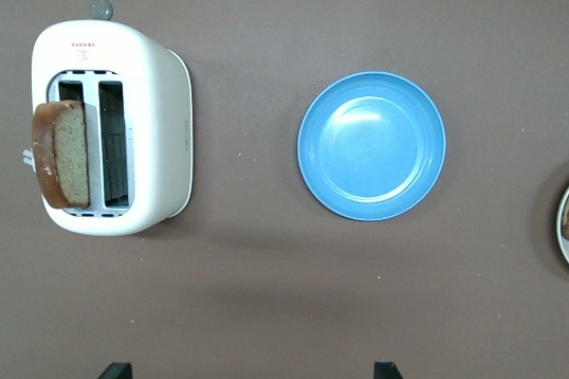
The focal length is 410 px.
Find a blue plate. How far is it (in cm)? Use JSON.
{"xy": [372, 138], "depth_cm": 56.0}
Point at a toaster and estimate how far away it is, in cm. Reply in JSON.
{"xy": [130, 82], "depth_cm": 41.0}
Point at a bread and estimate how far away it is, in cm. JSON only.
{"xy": [59, 127], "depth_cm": 37.5}
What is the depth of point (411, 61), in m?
0.549
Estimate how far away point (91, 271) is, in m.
0.614
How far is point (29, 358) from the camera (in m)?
0.643
